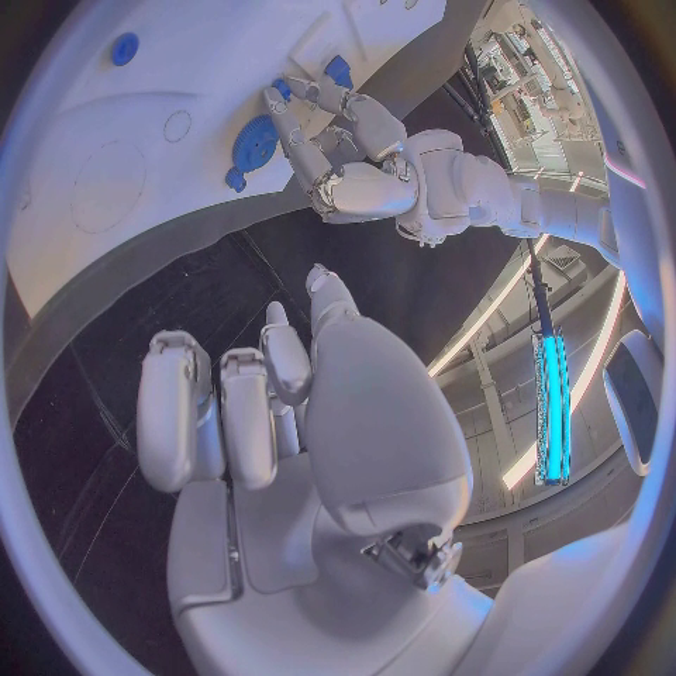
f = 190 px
Check which of the spot at pixel x=487, y=386 and the spot at pixel x=238, y=175 is farther from the camera. Tell me briefly. -> I'd go with the spot at pixel x=487, y=386.
closer one? the spot at pixel x=409, y=330 / the spot at pixel x=230, y=145
Tell me briefly. -> The spot at pixel x=230, y=145 sits closer.
Is the spot at pixel x=249, y=180 less than 10 cm away from where the picture was taken? True or false? -> False.
Roughly how far is the spot at pixel x=218, y=210 from the spot at pixel x=238, y=175 in the actual scene? Tell me briefly. -> Estimated: 6.4 cm.
please estimate depth for the spot at pixel x=218, y=210
Tell me briefly. -> It's roughly 21.6 cm from the lens.
Compute the depth of the spot at pixel x=175, y=254 in camera coordinates. Tell me briefly. -> Around 19.3 cm.
